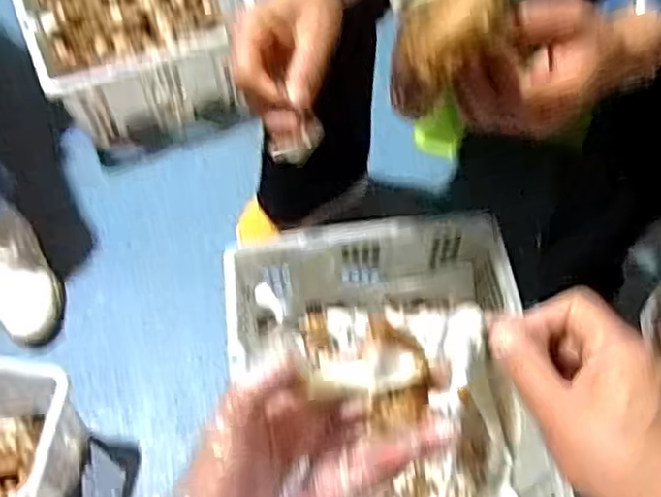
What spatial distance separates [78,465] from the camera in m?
0.88

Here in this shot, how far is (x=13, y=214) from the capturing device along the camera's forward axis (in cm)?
99.3

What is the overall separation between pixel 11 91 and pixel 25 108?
0.04 m

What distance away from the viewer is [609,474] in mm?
314

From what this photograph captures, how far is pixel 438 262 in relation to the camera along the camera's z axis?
95.1 cm

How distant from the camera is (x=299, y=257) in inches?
36.00

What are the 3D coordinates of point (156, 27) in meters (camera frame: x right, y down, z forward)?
(-0.302, -0.370, 1.237)

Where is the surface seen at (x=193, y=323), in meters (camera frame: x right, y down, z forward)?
(-0.207, 0.119, 1.010)

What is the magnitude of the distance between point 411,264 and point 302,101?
1.603ft

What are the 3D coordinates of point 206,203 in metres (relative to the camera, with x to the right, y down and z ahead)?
(-0.202, -0.065, 1.122)

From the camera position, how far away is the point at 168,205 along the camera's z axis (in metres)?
1.13

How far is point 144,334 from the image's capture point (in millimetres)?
988

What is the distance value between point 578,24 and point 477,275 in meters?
0.50

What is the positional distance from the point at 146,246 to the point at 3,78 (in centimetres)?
60.1

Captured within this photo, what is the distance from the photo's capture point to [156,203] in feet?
3.71

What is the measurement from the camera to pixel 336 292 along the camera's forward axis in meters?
0.97

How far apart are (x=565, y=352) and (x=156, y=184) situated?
35.55 inches
